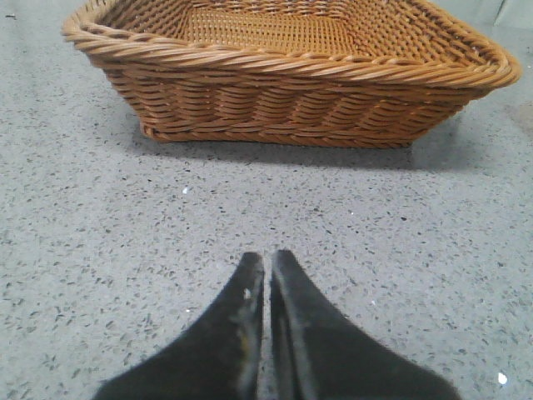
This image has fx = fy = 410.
Input: You're looking through the wrist camera. How would you move to aim straight at the brown wicker basket located at (283, 100)? [inches]
It may not be in the frame, in which case answer "N/A".
Output: Right by 0.4 inches / up by 1.4 inches
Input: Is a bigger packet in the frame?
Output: No
